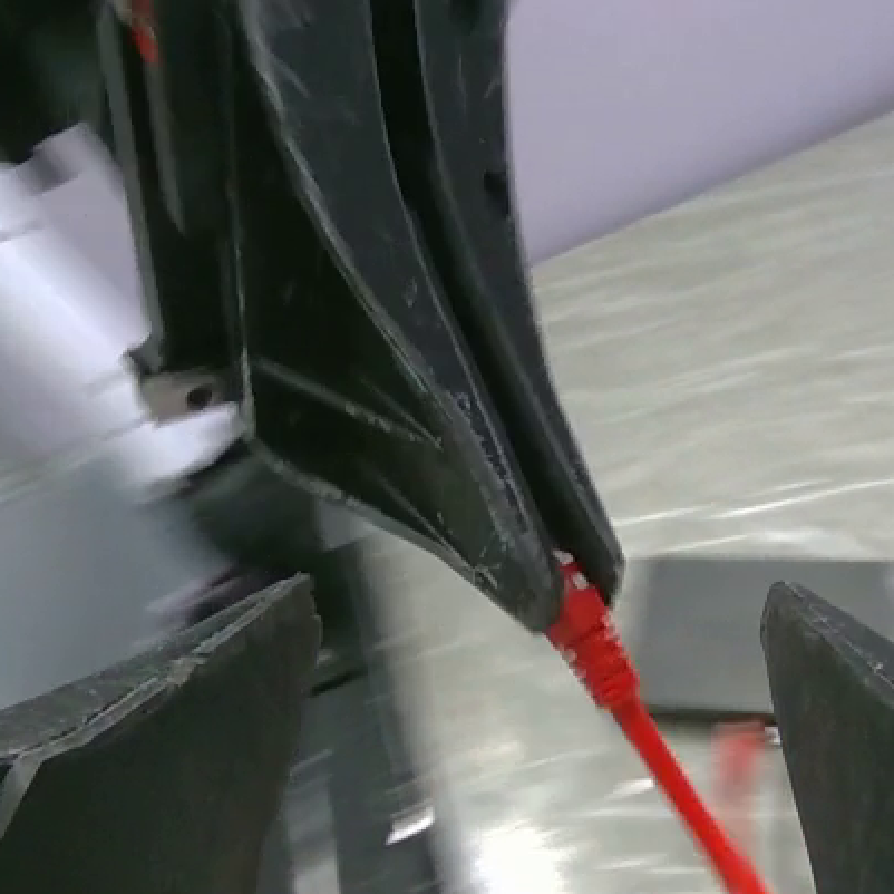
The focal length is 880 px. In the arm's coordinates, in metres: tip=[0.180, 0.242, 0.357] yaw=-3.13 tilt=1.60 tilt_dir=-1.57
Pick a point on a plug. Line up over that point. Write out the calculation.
Plug: pixel (589, 638)
Going straight down, the gripper lands at: (580, 685)
Error right in the picture ~ 0.004 m
Error up in the picture ~ 0.006 m
Picture right, in the arm's axes = (cos(yaw), sin(yaw)) = (cos(-3.13), sin(-3.13)) = (-1.000, -0.012)
Picture up, in the arm's axes = (-sin(yaw), cos(yaw)) = (0.012, -1.000)
Move = error right * picture right + error up * picture up = 0.004 * (-1.000, -0.012) + 0.006 * (0.012, -1.000) = (-0.004, -0.006) m
New position = tip + move = (0.180, 0.242) + (-0.004, -0.006) = (0.176, 0.236) m
Length of the move = sqrt((-0.004)**2 + (-0.006)**2) = 0.007 m
Lined up already (within 0.02 m)? 0.007 < 0.02, so yes
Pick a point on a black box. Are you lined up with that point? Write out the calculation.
Black box: pixel (730, 636)
Going straight down, the gripper lands at: (580, 685)
Error right in the picture ~ 0.009 m
Error up in the picture ~ 0.188 m
Picture right, in the arm's axes = (cos(yaw), sin(yaw)) = (cos(-3.13), sin(-3.13)) = (-1.000, -0.012)
Picture up, in the arm's axes = (-sin(yaw), cos(yaw)) = (0.012, -1.000)
Move = error right * picture right + error up * picture up = 0.009 * (-1.000, -0.012) + 0.188 * (0.012, -1.000) = (-0.007, -0.188) m
New position = tip + move = (0.180, 0.242) + (-0.007, -0.188) = (0.173, 0.054) m
Length of the move = sqrt((-0.007)**2 + (-0.188)**2) = 0.188 m
Lined up (within 0.02 m)? 0.188 >= 0.02, so no
